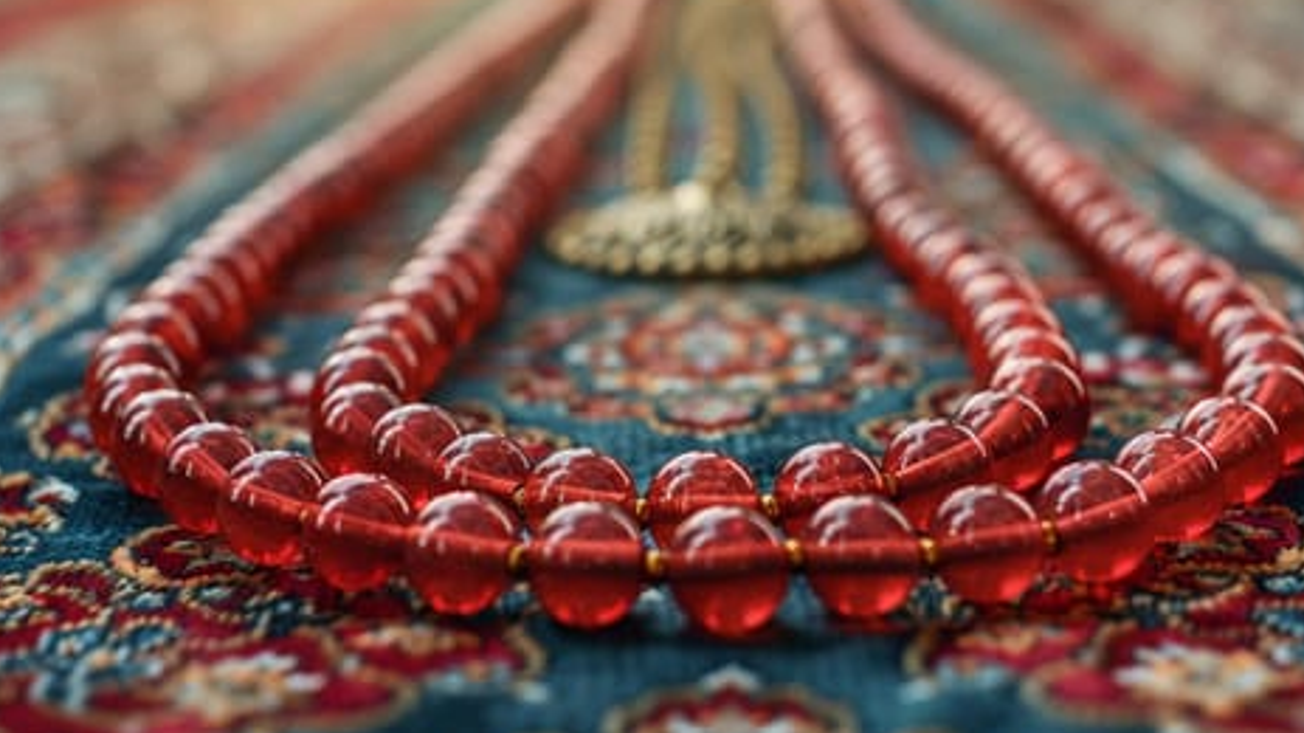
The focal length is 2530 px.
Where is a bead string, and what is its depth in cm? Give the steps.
Pixel: (722, 497)
Edges: (97, 429), (1288, 328)
Span in the image = √((1288 − 97)² + (429 − 328)²) = 1195 px
Real span ≈ 10.3 cm
Distance = focal length × real span / span in the image = 2530 × 10.3 / 1195 = 21.8 cm
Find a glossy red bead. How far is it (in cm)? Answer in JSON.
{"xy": [728, 570], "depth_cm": 19.4}
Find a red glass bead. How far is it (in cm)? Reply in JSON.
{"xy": [587, 565], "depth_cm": 19.5}
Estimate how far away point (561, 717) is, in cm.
18.7
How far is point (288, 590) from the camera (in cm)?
20.7
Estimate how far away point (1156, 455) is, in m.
0.211
